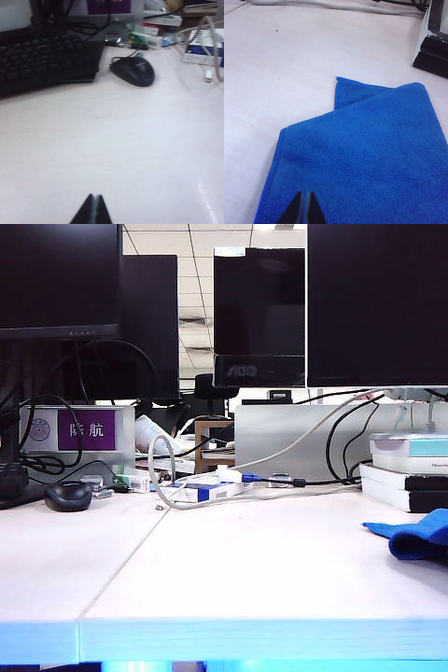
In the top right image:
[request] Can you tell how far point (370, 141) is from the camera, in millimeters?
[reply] Approximately 204 mm.
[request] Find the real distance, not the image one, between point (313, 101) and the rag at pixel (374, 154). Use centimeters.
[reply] Looks like 9.8 cm.
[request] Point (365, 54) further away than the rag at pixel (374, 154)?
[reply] Yes
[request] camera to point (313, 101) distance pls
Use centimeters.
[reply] Its depth is about 25.0 cm.
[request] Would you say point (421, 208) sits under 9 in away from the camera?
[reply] Yes
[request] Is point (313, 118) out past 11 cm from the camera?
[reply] Yes
